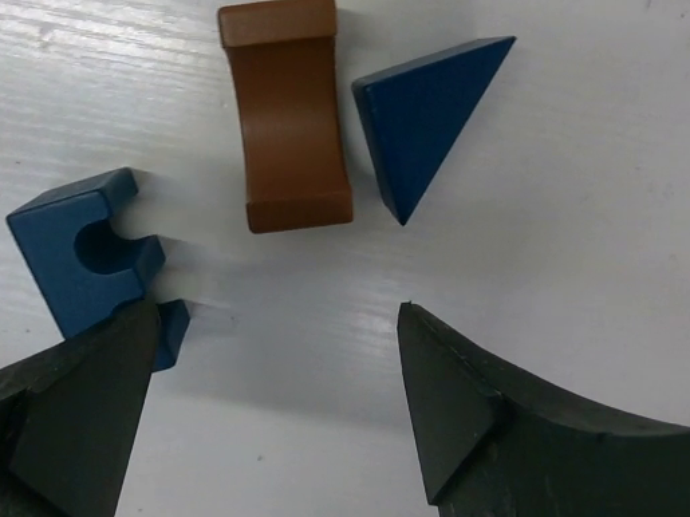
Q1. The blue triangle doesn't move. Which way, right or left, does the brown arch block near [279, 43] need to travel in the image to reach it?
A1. right

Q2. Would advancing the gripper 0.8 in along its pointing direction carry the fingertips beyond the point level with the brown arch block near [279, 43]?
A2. no

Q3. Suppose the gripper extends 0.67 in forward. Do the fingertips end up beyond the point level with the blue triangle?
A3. no

